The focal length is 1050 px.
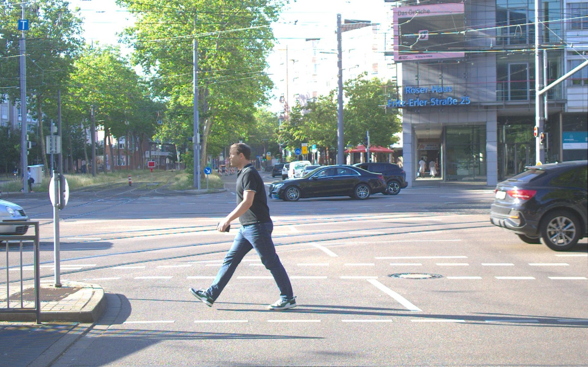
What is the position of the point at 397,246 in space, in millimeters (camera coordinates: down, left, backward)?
(1222, -1921, -19192)

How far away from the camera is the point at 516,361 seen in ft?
27.0

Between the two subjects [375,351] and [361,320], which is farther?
[361,320]

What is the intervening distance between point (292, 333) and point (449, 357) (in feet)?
5.57

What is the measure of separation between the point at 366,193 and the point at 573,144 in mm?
22258

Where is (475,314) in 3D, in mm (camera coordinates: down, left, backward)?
(1383, -1890, -10832)

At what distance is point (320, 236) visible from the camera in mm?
22258

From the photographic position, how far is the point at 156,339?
9.29 meters

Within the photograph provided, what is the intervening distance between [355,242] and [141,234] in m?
5.67

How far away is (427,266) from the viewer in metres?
15.8

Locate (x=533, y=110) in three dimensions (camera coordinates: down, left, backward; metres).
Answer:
(-4.07, -14.34, -62.40)

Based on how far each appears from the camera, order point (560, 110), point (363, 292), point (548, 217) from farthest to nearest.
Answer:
point (560, 110) → point (548, 217) → point (363, 292)

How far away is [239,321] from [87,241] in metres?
12.1

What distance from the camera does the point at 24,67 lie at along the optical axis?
69.8 metres

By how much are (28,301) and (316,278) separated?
4453mm

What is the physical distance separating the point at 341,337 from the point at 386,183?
118ft

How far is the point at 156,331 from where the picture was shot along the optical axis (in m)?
9.76

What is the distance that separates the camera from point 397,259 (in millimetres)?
16943

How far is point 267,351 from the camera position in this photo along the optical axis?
339 inches

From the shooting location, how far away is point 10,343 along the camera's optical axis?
8933 millimetres

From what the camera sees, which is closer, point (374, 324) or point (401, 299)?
point (374, 324)

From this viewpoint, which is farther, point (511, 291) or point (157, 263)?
point (157, 263)

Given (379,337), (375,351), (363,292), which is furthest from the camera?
(363,292)
